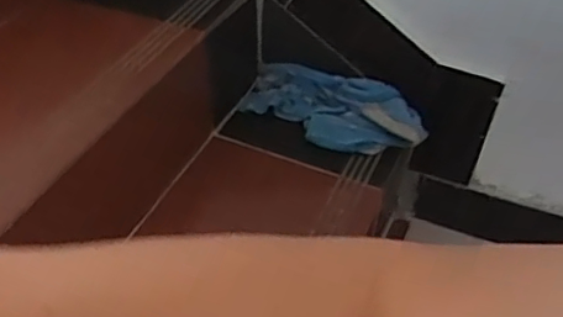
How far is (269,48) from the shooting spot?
3.792 ft

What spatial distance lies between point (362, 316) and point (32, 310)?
0.156 m

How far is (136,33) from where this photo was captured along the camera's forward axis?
0.969 metres

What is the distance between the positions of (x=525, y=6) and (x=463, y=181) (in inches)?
12.86

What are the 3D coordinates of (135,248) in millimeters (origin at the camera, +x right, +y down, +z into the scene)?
(-71, 44, 334)

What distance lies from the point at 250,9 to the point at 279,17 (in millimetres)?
52

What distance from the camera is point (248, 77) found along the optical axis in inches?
45.30

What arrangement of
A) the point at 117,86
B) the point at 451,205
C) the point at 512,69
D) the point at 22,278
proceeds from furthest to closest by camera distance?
1. the point at 451,205
2. the point at 512,69
3. the point at 117,86
4. the point at 22,278

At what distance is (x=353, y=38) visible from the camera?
3.670ft

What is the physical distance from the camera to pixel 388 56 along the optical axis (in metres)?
1.111

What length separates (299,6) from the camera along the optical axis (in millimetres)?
1116

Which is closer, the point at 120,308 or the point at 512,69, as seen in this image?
the point at 120,308

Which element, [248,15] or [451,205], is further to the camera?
[451,205]

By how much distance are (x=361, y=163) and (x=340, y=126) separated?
0.222 ft

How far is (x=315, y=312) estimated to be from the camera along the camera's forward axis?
0.344 metres

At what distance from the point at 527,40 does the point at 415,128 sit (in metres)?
0.207

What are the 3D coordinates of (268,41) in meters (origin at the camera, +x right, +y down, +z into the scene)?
(-0.021, -0.193, 1.148)

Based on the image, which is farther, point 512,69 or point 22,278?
point 512,69

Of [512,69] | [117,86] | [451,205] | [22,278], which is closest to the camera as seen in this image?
[22,278]

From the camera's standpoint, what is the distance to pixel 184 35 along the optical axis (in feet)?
3.350

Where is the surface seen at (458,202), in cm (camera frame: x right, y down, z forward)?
(30.8, 7.7, 122.3)

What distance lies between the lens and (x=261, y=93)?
3.834 feet

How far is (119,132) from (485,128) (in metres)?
0.574
